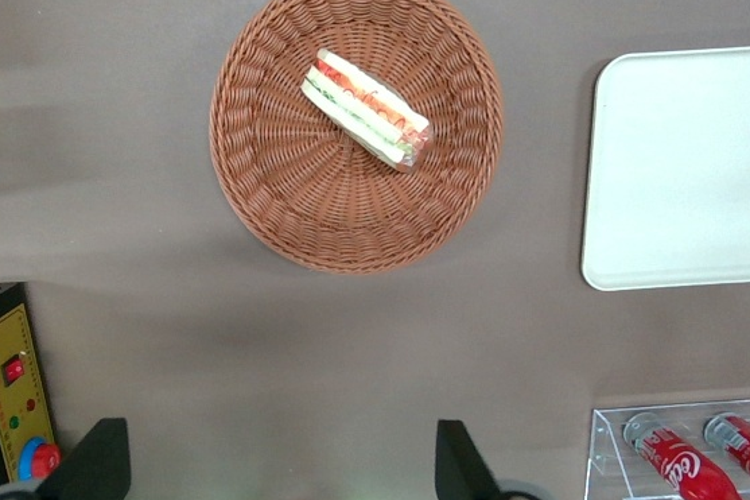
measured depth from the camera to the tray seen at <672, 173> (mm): 594
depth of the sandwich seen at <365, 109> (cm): 47.5
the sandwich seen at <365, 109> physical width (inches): 2.0
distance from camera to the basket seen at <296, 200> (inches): 22.9
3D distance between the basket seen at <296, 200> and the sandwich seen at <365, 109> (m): 0.145
